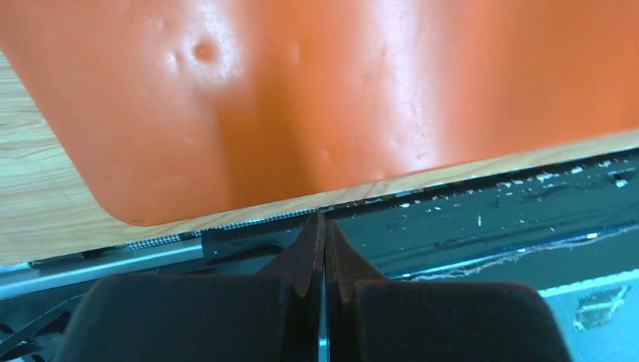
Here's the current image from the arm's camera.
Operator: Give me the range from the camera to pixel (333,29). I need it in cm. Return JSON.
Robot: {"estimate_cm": 15.5}
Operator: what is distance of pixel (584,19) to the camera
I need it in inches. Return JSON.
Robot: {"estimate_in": 6.6}
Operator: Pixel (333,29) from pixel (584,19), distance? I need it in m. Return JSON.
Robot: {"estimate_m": 0.133}
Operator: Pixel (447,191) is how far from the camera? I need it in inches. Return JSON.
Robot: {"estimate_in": 8.5}
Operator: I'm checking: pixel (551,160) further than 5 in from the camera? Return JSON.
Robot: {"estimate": true}
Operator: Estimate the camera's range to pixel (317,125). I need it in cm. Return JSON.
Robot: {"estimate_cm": 17.9}
